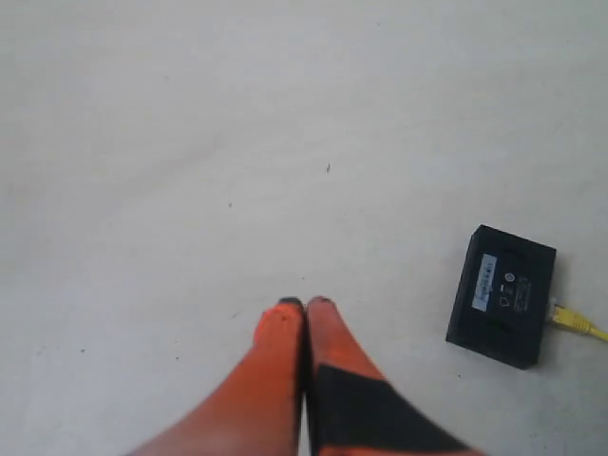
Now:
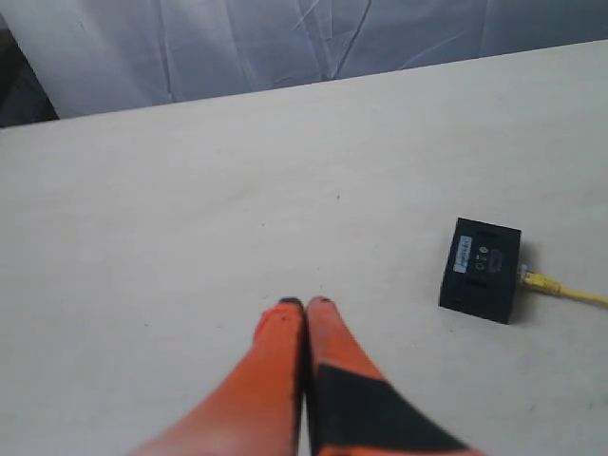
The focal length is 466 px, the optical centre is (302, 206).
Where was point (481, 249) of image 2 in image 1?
[506, 276]
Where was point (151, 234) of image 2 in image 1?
[83, 211]
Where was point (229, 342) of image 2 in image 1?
[192, 382]
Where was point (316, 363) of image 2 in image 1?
on the gripper
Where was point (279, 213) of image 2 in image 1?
[253, 189]
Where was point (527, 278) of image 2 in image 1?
[555, 316]
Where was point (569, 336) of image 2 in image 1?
[591, 388]
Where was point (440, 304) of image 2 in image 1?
[448, 338]
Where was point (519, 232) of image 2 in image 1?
[553, 252]
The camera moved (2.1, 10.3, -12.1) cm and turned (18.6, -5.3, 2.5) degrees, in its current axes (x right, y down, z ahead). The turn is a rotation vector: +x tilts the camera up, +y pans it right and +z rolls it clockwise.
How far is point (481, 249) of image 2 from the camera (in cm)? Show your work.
Same point in image 1: (506, 276)
Lens distortion: small
With the camera's turn undone = (506, 276) rotated by (-18.6, 5.3, -2.5) degrees = (594, 441)
Disparity in y = 441 - 249 = 192 px
Pixels from centre = 441 - 206 = 235 px
Depth = (focal length · move down - pixels from centre · move ahead) / disparity = (466 · 10.3 - 235 · (-12.1)) / 192 = (4799.8 - (-2843.5)) / 192 = 7643.3 / 192 = 39.8 cm
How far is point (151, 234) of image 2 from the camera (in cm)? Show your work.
Same point in image 1: (83, 211)
Lens distortion: small
With the camera's turn undone = (83, 211) rotated by (-18.6, 5.3, -2.5) degrees = (126, 374)
Disparity in y = 374 - 234 = 140 px
Pixels from centre = 374 - 206 = 168 px
Depth = (focal length · move down - pixels from centre · move ahead) / disparity = (466 · 10.3 - 168 · (-12.1)) / 140 = (4799.8 - (-2032.8)) / 140 = 6832.6 / 140 = 48.8 cm
